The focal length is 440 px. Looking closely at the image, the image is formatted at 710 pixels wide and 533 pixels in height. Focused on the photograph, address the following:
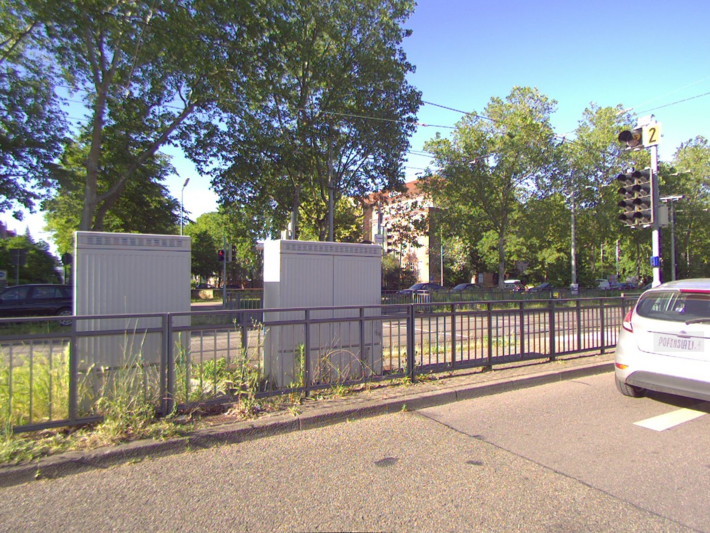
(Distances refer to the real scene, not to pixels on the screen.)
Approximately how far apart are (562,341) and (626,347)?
12.4ft

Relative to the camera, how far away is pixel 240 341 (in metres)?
9.16

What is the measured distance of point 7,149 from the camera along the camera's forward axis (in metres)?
21.2

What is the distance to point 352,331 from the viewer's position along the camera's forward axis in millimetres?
5355

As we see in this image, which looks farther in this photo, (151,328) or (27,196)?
(27,196)

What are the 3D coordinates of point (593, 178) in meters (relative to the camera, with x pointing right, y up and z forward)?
(22.87, 8.13, 42.52)

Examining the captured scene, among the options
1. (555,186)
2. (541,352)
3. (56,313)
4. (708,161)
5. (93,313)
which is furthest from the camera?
(708,161)

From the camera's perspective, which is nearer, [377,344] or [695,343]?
[695,343]

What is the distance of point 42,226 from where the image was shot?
48203 millimetres

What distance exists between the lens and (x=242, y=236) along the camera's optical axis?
67384 mm

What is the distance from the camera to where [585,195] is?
1692 inches

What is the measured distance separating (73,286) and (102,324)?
402 mm

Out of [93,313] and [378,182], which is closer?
[93,313]

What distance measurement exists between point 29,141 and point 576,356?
22.3 metres

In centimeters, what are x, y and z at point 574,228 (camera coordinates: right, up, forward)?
(2083, 343, 4191)

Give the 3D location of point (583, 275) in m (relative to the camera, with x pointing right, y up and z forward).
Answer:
(20.61, -0.80, 39.91)

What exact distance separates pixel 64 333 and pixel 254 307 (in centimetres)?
161

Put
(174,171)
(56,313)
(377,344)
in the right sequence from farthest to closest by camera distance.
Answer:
(174,171)
(377,344)
(56,313)

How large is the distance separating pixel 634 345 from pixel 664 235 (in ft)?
184

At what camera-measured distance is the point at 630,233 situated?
168 ft

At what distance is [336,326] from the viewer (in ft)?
16.2

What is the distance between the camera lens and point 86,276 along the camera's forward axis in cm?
388

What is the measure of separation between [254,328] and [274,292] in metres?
0.63
